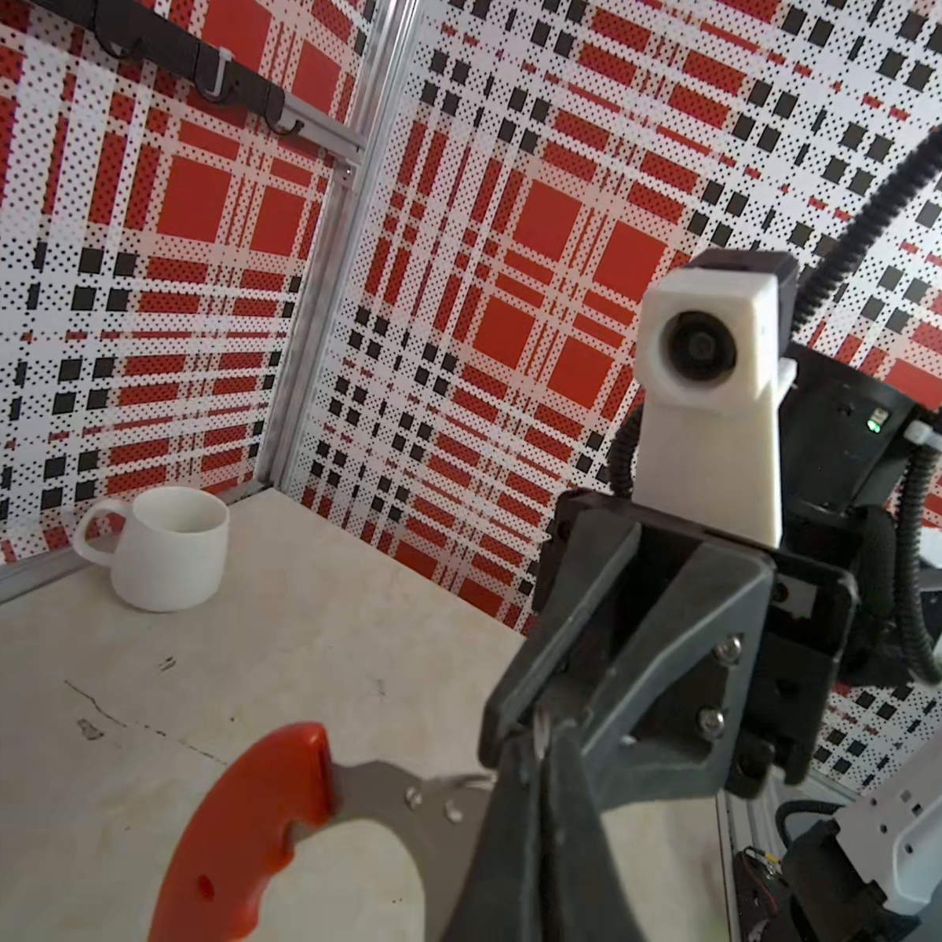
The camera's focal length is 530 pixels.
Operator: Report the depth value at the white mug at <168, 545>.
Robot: I'd estimate 49.3 cm.
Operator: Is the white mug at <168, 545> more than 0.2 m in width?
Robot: No
